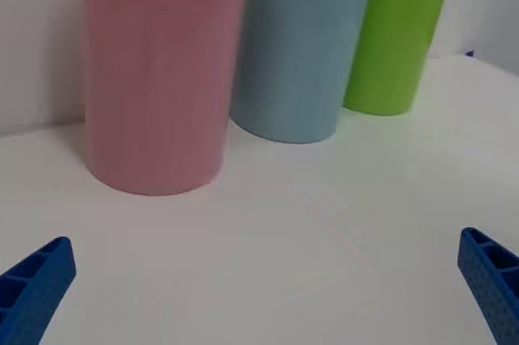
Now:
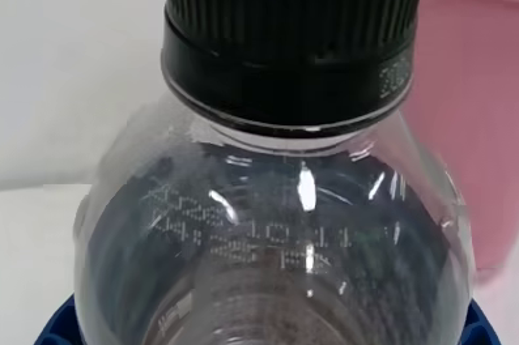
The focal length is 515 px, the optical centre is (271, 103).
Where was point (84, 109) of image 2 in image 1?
out of view
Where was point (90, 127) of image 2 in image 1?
out of view
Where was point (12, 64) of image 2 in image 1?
out of view
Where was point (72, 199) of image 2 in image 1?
out of view
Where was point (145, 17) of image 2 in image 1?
out of view
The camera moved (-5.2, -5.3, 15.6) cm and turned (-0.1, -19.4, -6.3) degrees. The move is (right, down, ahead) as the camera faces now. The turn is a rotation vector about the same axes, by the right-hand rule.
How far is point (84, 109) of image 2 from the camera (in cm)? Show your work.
Match in image 1: out of view, so can't triangulate
Depth ≈ 43.6 cm
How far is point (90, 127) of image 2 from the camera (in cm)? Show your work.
Match in image 1: out of view, so can't triangulate
Depth ≈ 44.5 cm
